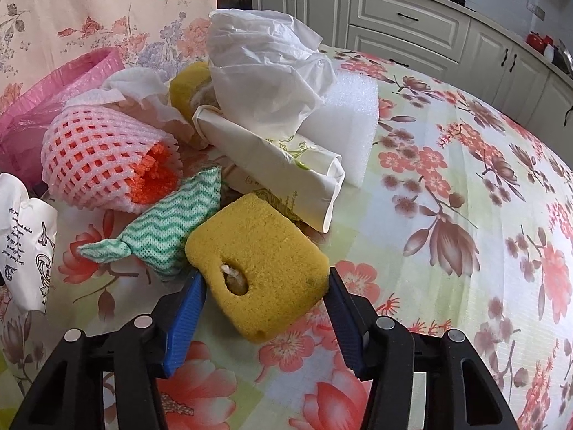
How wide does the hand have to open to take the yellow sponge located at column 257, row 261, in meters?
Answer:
0.052 meters.
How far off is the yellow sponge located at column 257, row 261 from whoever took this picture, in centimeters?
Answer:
11.5 centimeters.
